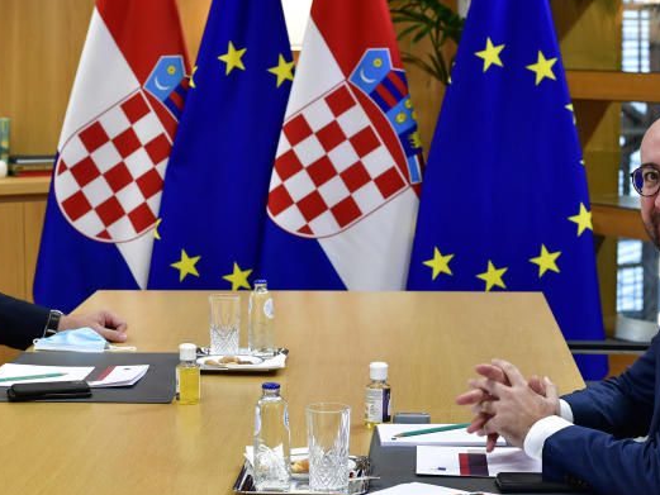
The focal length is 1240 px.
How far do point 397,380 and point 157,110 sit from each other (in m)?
2.36

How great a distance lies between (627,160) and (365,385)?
9.31ft

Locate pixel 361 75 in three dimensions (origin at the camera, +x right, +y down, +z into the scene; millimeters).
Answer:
(113, -624, 4530)

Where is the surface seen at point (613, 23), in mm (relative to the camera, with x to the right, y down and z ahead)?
(1110, -881, 5001)

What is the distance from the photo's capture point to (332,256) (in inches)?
177

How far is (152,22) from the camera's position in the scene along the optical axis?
4635 millimetres

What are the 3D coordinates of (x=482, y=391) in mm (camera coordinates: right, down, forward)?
(249, 238, 2076)

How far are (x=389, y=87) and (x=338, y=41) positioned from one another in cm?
25

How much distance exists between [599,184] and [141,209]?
1862mm

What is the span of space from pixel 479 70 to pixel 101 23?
1.40m

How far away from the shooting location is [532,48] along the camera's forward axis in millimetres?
4403

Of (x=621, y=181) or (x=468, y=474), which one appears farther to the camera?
(x=621, y=181)

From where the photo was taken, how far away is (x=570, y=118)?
4.37m

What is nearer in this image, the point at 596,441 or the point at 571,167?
the point at 596,441

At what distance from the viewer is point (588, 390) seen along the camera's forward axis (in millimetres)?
2371

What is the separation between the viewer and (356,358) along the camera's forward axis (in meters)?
2.71

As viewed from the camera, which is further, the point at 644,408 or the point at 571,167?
the point at 571,167

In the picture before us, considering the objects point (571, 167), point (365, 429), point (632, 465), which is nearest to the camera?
point (632, 465)

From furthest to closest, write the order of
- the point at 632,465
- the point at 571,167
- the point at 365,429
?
the point at 571,167 → the point at 365,429 → the point at 632,465

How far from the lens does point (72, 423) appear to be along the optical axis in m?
2.22

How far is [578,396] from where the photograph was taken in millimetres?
2342

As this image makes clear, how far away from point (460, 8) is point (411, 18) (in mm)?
348

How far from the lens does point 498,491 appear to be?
73.6 inches
